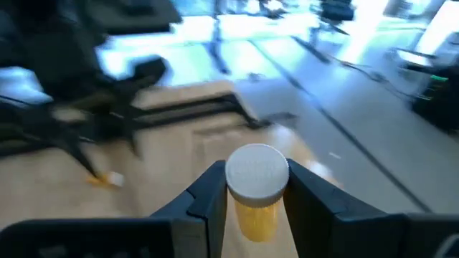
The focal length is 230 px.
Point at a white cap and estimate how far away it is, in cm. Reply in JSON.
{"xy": [257, 173], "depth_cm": 9.1}
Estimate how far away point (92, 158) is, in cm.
54.7
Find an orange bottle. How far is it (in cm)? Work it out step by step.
Position in the image: (254, 214)
Edges: (231, 193), (282, 193)
Size in pixels = 282 - 231 = 51 px
Physical size ≈ 2.0 cm
Distance = focal length · physical size / size in pixels = 230 · 2.0 / 51 = 9.0 cm
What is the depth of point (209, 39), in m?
3.016
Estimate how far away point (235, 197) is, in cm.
9.3
